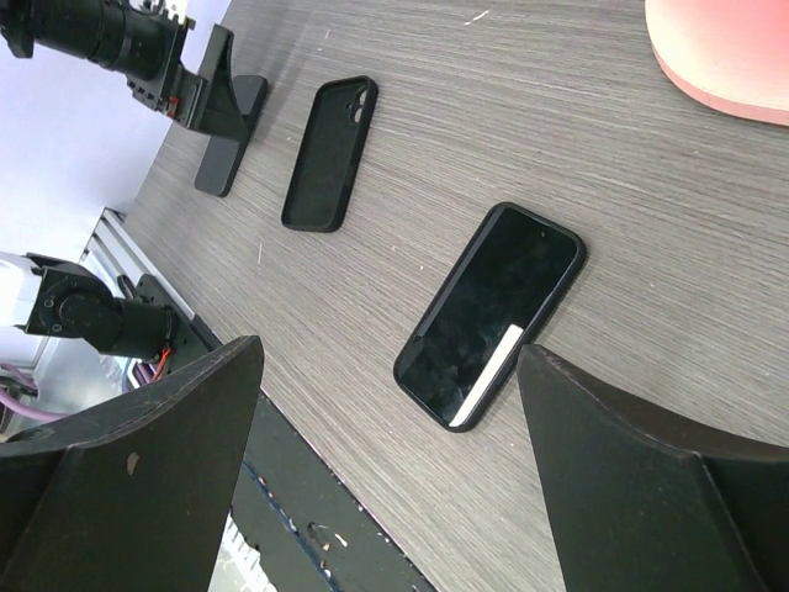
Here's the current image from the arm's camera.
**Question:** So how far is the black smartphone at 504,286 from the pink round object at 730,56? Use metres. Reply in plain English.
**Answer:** About 0.172 m, straight-line.

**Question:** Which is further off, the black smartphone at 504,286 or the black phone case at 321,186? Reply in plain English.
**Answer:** The farther one is the black phone case.

